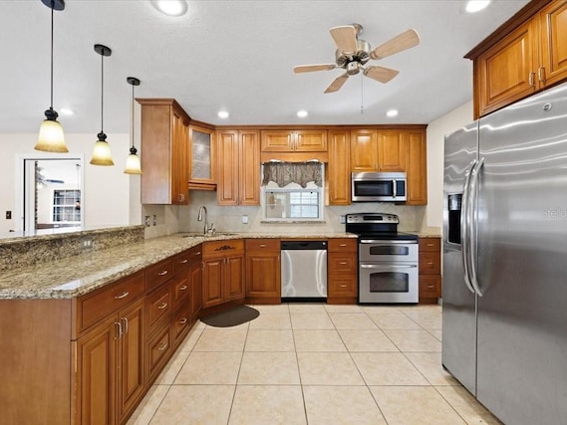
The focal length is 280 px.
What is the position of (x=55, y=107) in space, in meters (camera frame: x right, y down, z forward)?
(-2.83, -1.30, 3.32)

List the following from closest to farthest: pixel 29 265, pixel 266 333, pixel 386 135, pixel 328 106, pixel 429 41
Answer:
pixel 29 265
pixel 429 41
pixel 266 333
pixel 328 106
pixel 386 135

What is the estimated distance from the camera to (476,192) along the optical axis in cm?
167

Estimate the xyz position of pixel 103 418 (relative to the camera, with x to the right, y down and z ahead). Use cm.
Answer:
(-87, 99, 130)

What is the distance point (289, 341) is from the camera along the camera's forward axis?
260 cm

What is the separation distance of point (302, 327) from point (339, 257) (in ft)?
3.67

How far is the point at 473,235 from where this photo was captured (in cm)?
167

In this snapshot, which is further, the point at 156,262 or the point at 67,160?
the point at 67,160

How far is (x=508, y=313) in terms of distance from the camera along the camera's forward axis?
4.94 feet

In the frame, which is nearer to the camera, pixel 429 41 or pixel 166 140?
pixel 429 41

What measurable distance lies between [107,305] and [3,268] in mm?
704

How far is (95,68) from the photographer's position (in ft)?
7.80

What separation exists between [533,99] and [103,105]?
151 inches

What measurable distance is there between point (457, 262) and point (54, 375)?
7.54 ft

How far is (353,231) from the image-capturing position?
412 centimetres

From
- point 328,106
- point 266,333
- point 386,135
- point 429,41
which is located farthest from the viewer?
point 386,135

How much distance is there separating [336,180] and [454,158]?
2.11m

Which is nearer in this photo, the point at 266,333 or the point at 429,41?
the point at 429,41

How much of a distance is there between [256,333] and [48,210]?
5.55 m

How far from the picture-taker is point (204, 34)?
1.93m

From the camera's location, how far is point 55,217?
548cm

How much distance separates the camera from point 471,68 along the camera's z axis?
247 cm

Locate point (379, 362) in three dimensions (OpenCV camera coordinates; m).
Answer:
(0.77, 1.22, 2.27)
